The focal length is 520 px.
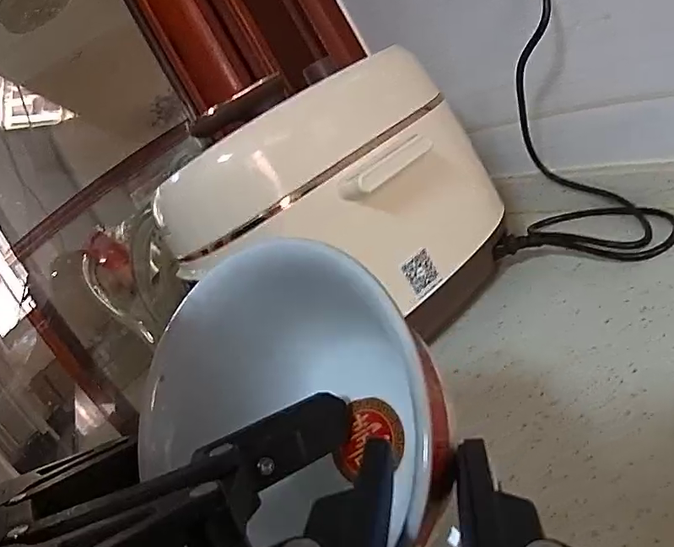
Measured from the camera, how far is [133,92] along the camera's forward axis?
612 mm

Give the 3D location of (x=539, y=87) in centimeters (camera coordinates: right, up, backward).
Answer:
(17.3, 17.1, -42.1)

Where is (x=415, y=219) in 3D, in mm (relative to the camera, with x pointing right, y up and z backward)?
(52, 37, -348)

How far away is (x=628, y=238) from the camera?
378 mm

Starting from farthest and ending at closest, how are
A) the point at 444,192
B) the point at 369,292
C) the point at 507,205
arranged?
the point at 507,205 → the point at 444,192 → the point at 369,292

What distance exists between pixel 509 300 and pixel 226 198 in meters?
0.235

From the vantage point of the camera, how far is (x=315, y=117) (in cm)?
32.9

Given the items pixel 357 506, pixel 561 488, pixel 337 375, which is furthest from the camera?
pixel 561 488

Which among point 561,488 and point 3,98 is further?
point 3,98

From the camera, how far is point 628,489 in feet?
0.689

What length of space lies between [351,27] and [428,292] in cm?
35.2

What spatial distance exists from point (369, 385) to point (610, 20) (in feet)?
1.133

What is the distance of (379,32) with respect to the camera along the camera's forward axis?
52.4cm

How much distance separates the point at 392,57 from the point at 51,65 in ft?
1.635

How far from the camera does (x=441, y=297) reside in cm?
38.6

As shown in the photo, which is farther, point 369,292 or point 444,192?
point 444,192

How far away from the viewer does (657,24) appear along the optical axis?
11.79 inches

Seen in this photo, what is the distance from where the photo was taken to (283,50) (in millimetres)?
571

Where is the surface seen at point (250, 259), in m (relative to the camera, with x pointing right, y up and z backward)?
(-0.027, 0.005, -0.163)

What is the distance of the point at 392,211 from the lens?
0.341 meters

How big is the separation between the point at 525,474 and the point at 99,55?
671 mm

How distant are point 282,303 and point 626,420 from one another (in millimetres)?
202

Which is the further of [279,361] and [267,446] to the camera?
[279,361]
